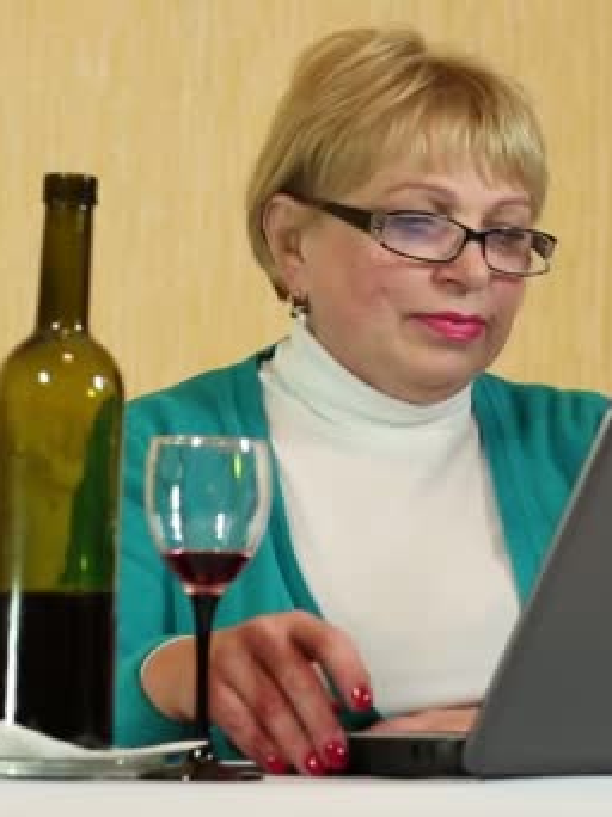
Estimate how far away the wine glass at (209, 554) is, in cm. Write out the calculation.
Edge pixels: (209, 436), (209, 780)
Physical span ≈ 19.1 cm
Span in pixels = 780 − 436 = 344 px
Focal length ≈ 3810 px
Distance from the camera = focal length × physical span ÷ span in pixels = 3810 × 19.1 ÷ 344 = 211.5 cm
